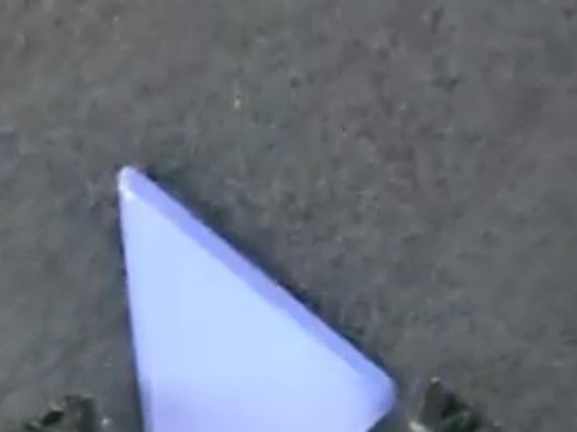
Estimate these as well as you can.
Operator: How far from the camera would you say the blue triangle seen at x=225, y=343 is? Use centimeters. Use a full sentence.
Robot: Looking through the camera, the blue triangle seen at x=225, y=343 is about 12.5 cm away.
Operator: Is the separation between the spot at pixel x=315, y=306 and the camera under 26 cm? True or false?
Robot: True
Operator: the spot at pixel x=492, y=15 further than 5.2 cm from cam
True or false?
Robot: True
